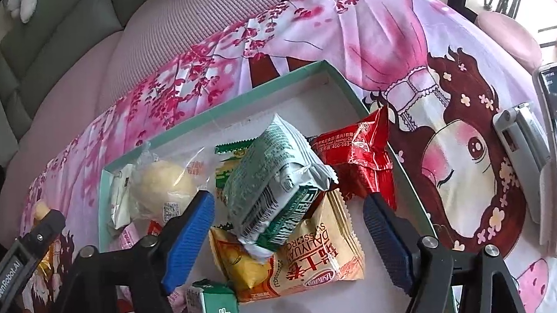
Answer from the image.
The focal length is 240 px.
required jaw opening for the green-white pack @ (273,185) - 2.7in
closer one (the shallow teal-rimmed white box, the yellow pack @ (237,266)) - The yellow pack
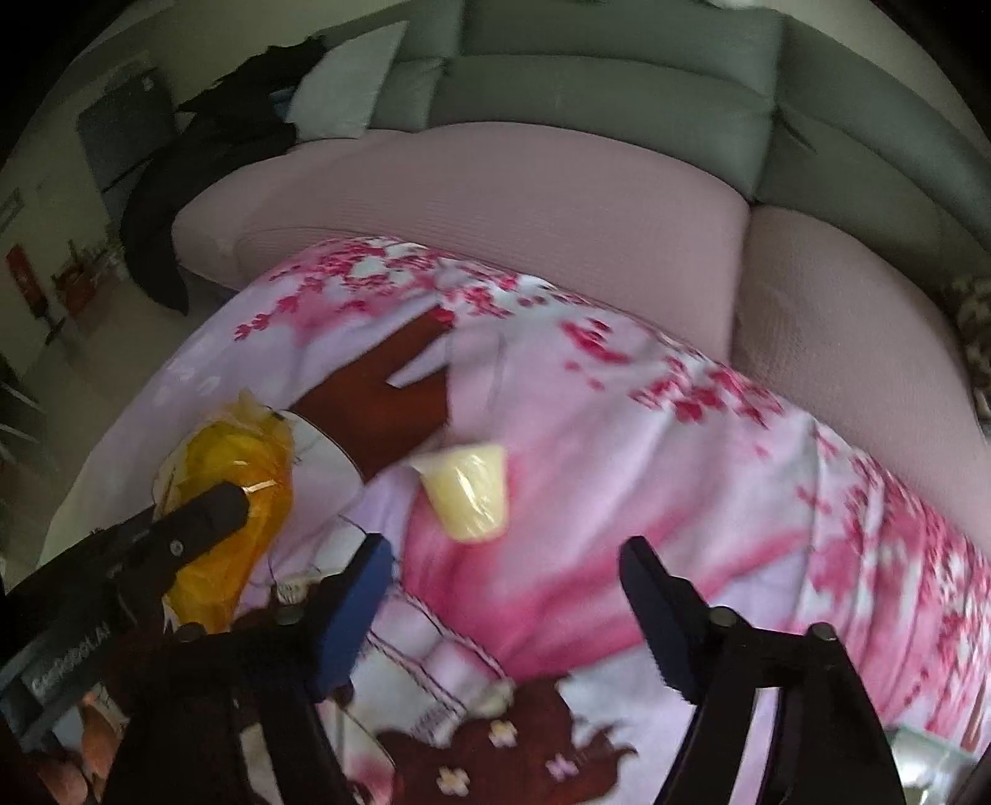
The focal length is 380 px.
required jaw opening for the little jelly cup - 1.3in
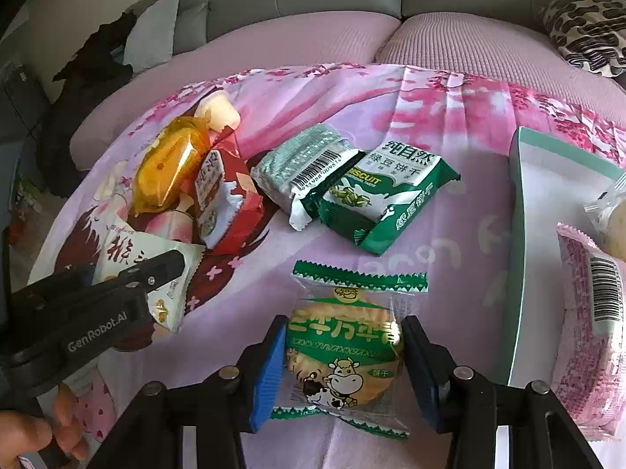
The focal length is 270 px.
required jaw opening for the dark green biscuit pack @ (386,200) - 1.8in
